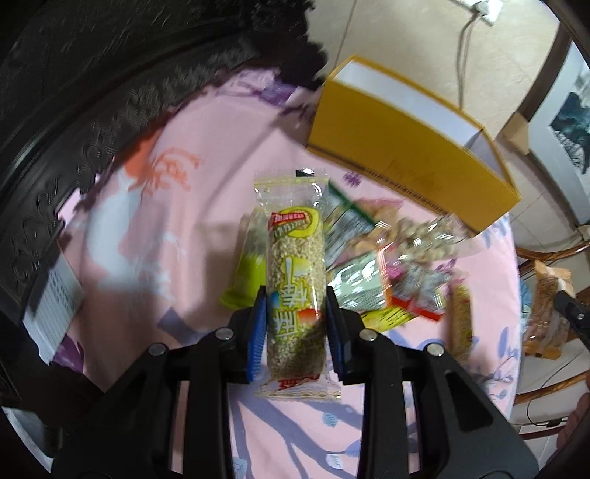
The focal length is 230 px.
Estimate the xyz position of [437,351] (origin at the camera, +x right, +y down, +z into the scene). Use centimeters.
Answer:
(5.1, 4.2, 6.1)

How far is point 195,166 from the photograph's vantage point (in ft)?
0.88

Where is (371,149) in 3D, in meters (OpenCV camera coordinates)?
(0.100, -0.111, 0.271)

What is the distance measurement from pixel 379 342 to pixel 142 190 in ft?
0.91

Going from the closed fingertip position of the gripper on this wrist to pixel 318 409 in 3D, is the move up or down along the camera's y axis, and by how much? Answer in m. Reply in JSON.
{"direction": "down", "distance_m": 0.123}

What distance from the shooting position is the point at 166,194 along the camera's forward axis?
217 millimetres

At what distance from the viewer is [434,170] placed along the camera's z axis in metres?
0.25

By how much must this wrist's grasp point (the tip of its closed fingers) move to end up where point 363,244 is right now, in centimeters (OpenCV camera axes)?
(7.1, -2.5, 9.5)

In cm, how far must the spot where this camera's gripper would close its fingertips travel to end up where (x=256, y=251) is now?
8.3

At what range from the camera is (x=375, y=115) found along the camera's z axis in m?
0.23

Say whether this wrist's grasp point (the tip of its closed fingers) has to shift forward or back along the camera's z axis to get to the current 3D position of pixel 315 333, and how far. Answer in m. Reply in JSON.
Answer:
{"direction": "back", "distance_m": 0.031}

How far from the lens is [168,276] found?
0.592ft

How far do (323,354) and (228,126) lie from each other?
340 mm

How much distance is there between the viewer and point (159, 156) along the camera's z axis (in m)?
0.24

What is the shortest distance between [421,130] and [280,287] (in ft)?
0.79

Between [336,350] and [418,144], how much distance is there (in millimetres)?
259

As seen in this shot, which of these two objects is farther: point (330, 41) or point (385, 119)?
point (330, 41)

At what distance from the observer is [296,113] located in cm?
36.8

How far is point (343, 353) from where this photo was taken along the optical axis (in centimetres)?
7.1

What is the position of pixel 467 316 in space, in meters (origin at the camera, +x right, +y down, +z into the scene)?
(0.211, 0.100, 0.204)

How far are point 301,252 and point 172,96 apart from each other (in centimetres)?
29.8

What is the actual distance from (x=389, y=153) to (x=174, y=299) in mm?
297

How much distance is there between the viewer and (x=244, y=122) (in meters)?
0.33

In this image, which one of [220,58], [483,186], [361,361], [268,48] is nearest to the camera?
[361,361]

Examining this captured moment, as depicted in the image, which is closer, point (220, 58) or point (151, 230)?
point (151, 230)

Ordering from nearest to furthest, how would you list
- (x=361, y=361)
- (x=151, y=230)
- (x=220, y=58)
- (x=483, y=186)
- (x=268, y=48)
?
(x=361, y=361) → (x=151, y=230) → (x=483, y=186) → (x=220, y=58) → (x=268, y=48)

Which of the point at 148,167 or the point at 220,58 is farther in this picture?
the point at 220,58
